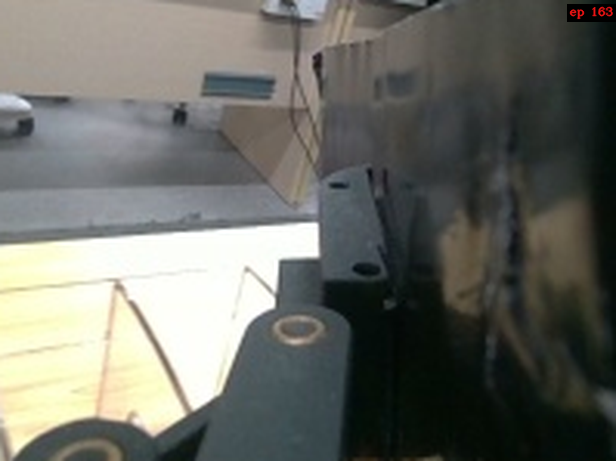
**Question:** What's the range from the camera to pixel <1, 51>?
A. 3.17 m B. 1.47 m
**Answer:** B. 1.47 m

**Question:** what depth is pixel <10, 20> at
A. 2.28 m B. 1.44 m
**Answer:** B. 1.44 m

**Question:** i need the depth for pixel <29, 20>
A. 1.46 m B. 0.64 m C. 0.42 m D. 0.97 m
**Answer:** A. 1.46 m

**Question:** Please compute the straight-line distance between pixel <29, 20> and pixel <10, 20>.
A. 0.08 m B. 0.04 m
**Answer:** B. 0.04 m

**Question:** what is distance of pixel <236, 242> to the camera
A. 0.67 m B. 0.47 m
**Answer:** A. 0.67 m

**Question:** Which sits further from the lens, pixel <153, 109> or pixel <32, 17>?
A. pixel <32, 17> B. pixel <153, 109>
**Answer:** B. pixel <153, 109>

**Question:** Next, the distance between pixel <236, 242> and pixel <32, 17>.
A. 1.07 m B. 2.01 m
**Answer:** A. 1.07 m

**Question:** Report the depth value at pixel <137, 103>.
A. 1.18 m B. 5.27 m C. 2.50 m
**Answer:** C. 2.50 m

